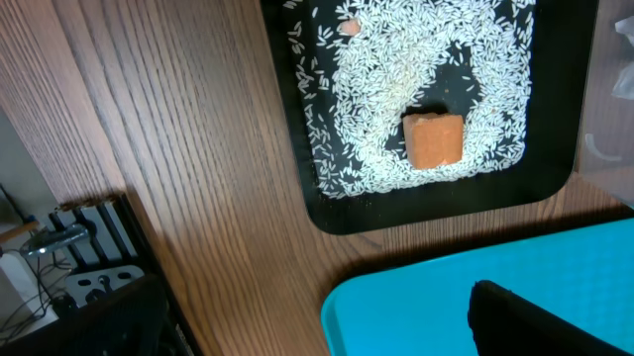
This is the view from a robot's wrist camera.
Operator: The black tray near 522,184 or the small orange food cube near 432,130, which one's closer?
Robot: Looks like the small orange food cube.
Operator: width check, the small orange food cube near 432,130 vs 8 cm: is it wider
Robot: No
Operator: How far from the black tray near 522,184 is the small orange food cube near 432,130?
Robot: About 10.5 cm, straight-line.
